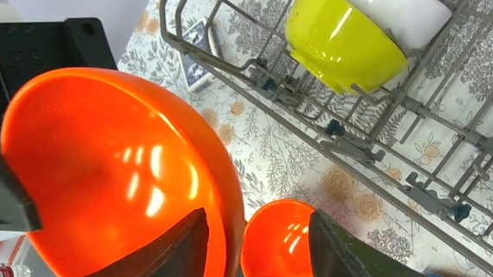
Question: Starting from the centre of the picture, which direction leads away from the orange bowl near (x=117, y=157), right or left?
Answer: right

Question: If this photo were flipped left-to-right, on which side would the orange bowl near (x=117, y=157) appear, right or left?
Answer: right

